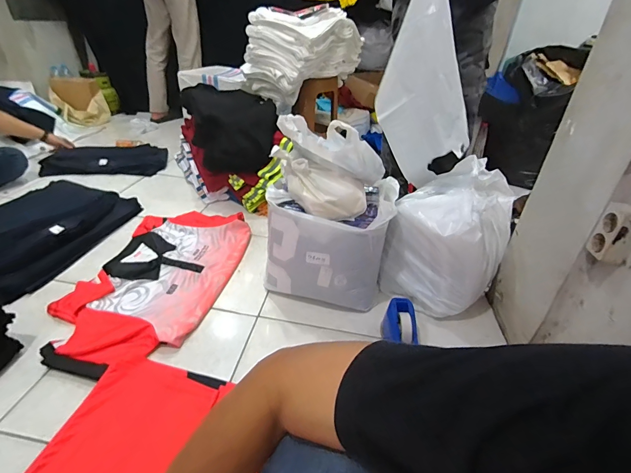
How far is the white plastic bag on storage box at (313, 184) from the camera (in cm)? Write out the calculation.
Opposite edges: (271, 155), (366, 204)
True size ≈ 28.1 cm
Size in pixels = √((366 - 271)² + (204 - 155)²) = 107 px
Focal length ≈ 340 px
Distance = focal length · true size / size in pixels = 340 · 28.1 / 107 = 89.3 cm
